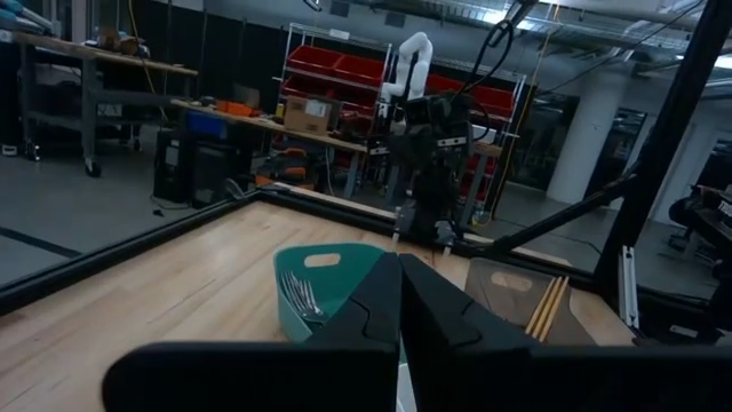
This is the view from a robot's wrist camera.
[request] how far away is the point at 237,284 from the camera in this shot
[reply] 47.3 cm
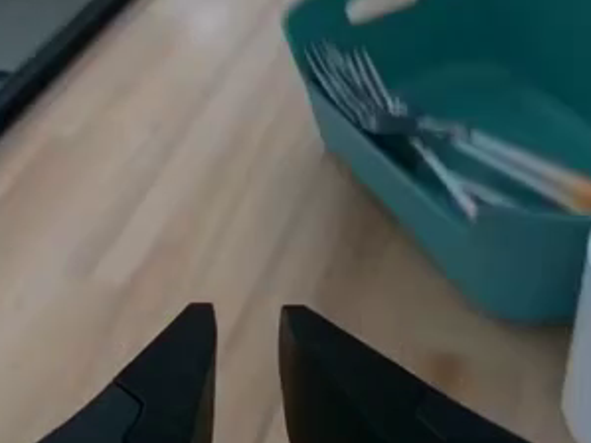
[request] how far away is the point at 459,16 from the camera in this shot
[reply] 40.5 cm
